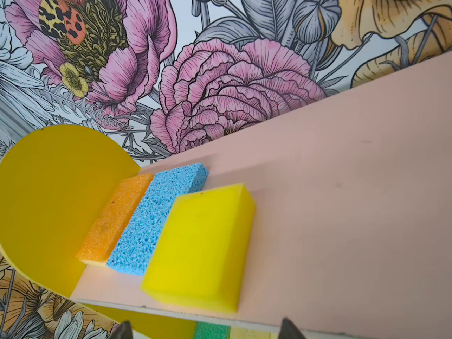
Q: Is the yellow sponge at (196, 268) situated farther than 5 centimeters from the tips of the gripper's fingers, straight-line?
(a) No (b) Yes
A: b
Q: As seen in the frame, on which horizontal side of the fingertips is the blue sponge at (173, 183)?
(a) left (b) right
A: a
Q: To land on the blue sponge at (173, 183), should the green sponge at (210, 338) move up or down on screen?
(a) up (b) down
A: a
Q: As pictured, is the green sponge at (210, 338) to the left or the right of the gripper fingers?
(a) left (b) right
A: b
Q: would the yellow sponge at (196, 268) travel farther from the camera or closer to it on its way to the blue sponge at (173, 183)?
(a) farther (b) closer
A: a
